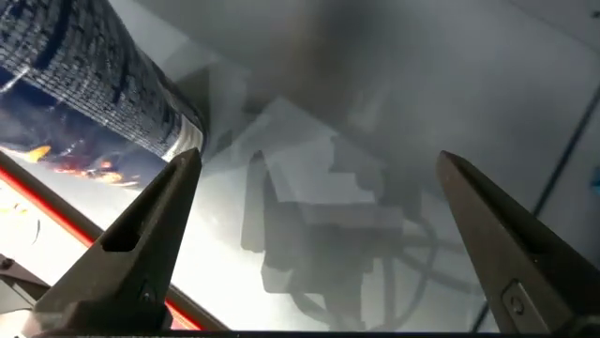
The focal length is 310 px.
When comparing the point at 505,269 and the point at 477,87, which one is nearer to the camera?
the point at 505,269

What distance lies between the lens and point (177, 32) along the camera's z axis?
0.798 ft

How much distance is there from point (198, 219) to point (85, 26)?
138 millimetres

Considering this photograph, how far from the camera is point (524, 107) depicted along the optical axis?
240 mm

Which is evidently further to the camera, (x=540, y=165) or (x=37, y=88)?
(x=540, y=165)

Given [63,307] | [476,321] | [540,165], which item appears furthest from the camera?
[540,165]

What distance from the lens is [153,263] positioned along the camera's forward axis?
0.263 ft

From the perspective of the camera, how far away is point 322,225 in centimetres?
21.0

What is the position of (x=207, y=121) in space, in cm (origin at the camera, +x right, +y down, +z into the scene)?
(-6.7, -3.5, 22.4)

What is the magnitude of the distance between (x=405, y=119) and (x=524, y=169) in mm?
96

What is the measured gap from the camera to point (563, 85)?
0.25 m

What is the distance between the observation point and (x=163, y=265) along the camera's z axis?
0.09m

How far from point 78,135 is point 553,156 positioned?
0.992 ft

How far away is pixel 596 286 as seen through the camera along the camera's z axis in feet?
0.22

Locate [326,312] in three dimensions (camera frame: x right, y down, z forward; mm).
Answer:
(18, 92, 197)

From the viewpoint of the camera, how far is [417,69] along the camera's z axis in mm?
243

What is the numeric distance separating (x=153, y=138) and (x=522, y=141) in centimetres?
25.9

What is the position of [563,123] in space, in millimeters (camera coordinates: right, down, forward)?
(209, -36, 239)

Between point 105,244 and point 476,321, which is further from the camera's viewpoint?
point 476,321

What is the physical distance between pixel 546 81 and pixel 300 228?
233 millimetres

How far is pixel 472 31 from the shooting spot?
0.834 ft

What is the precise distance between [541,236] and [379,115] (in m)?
0.16

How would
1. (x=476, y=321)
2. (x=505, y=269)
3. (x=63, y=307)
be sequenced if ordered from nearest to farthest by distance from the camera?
(x=63, y=307)
(x=505, y=269)
(x=476, y=321)
